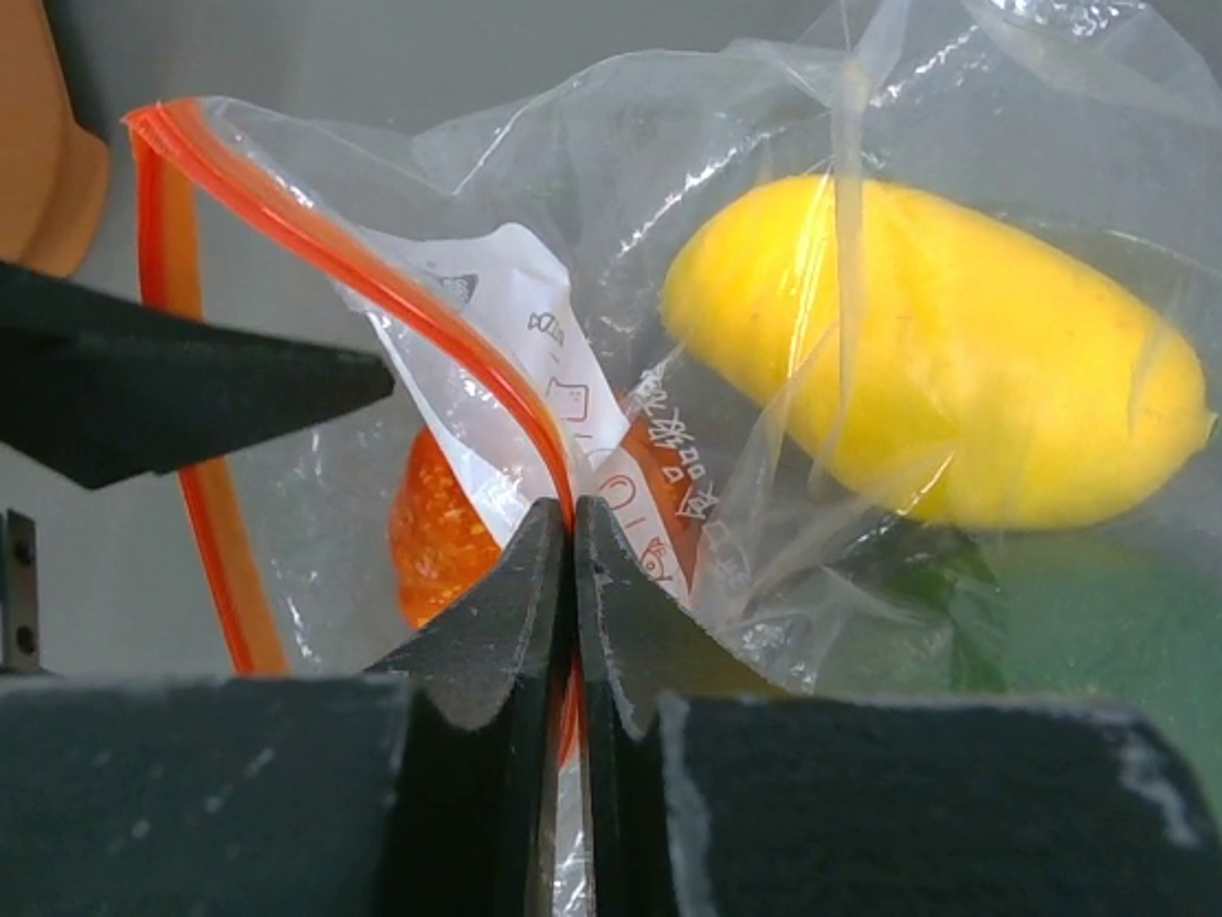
(1) Which side of the yellow fruit at (x=946, y=379) is the dark green fruit at (x=1132, y=665) not on, left or right?
Solution: Left
(2) To crop this photo so the dark green fruit at (x=1132, y=665) is cut out but the yellow fruit at (x=946, y=379) stays in, which side should be trimmed: left or right?
Solution: Right
